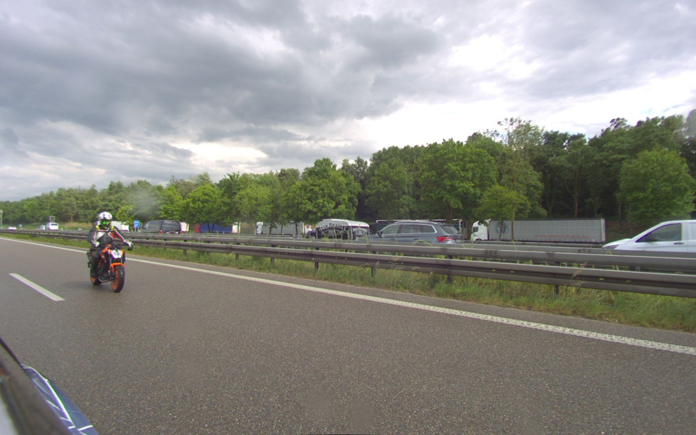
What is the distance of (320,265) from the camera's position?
1160cm

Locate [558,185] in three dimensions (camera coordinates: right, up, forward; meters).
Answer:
(40.96, 5.62, 68.79)

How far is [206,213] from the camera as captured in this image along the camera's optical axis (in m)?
70.9

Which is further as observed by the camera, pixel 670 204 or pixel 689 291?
pixel 670 204

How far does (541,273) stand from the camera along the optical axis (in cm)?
623

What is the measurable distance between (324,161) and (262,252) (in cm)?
4527

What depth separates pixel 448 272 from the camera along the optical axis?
734 centimetres

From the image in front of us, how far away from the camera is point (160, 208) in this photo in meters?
79.8

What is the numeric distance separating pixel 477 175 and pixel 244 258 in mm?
30523

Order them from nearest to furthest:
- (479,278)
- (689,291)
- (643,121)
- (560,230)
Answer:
(689,291) → (479,278) → (560,230) → (643,121)

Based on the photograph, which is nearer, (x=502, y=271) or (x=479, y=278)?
(x=502, y=271)

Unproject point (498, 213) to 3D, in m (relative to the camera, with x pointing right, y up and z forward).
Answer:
(14.39, 0.25, 33.26)

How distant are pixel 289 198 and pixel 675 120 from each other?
186 ft

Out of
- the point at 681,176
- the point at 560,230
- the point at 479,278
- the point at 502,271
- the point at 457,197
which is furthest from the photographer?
the point at 560,230

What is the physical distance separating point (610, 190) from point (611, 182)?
13027 mm

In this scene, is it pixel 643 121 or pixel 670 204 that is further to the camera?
pixel 643 121

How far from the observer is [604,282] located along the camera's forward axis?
5.60 metres

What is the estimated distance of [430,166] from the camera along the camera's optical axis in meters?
45.5

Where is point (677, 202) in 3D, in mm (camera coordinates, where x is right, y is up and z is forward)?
(25344, 982, 27343)

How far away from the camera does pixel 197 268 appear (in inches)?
459

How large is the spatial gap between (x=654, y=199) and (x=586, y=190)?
155 ft

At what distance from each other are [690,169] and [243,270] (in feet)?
111

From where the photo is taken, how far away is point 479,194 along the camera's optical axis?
37.9 meters
